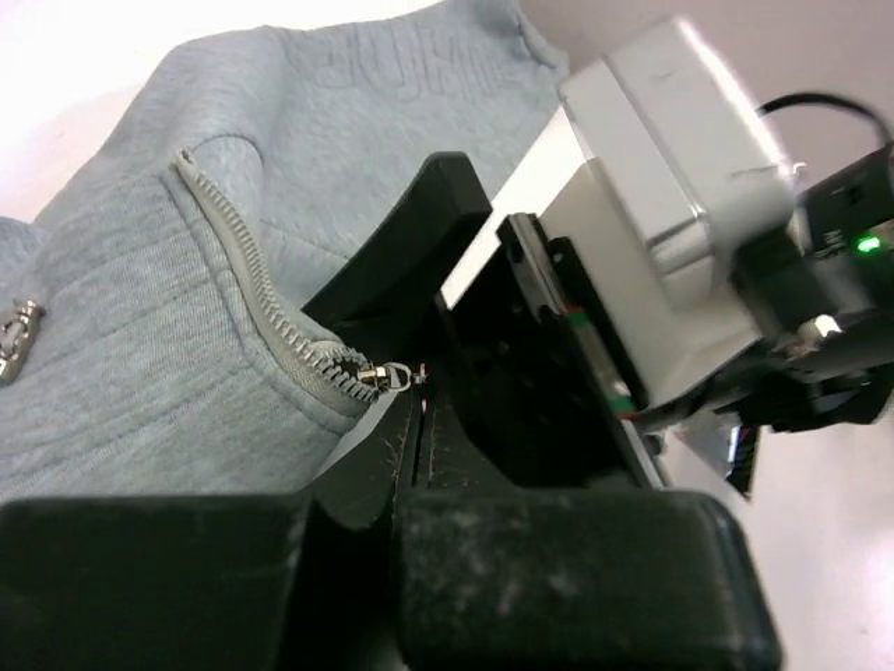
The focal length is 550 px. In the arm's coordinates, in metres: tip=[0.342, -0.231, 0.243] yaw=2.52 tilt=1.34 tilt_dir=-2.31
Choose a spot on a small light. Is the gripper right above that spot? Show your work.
Small light: pixel (869, 243)
Going straight down, the gripper lands at: (268, 512)
Gap right in the image ≈ 0.093 m
Gap up in the image ≈ 0.036 m
Image right, in the arm's axes = (cos(yaw), sin(yaw)) = (cos(2.52), sin(2.52)) = (-0.813, 0.582)
Image up, in the arm's axes = (-sin(yaw), cos(yaw)) = (-0.582, -0.813)
Move = gap right × image right + gap up × image up = 0.093 × (-0.813, 0.582) + 0.036 × (-0.582, -0.813) = (-0.097, 0.025) m
New position = tip + move = (0.342, -0.231) + (-0.097, 0.025) = (0.245, -0.206) m
Distance to move = √((-0.097)² + 0.025²) = 0.100 m
Lined up (within 0.02 m)? 0.100 ≥ 0.02, so no
